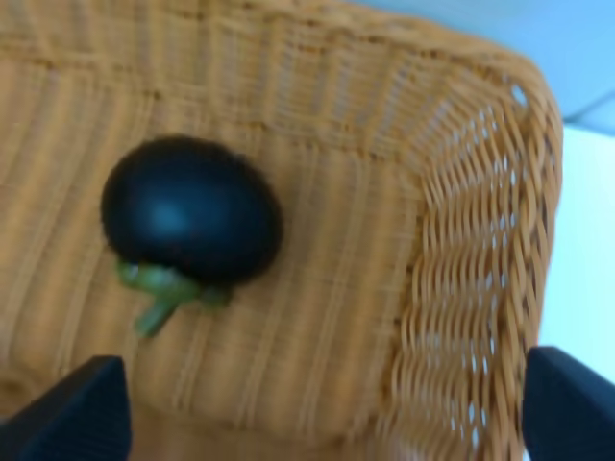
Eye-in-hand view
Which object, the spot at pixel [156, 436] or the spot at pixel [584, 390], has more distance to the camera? The spot at pixel [156, 436].
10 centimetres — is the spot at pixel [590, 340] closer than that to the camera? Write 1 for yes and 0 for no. 0
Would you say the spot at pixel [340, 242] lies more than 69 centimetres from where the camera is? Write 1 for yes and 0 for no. 0
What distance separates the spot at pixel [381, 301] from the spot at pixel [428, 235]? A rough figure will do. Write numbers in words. Four centimetres.
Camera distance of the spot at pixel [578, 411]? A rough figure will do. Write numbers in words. Nine centimetres.
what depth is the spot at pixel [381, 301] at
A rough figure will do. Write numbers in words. Twenty-eight centimetres.
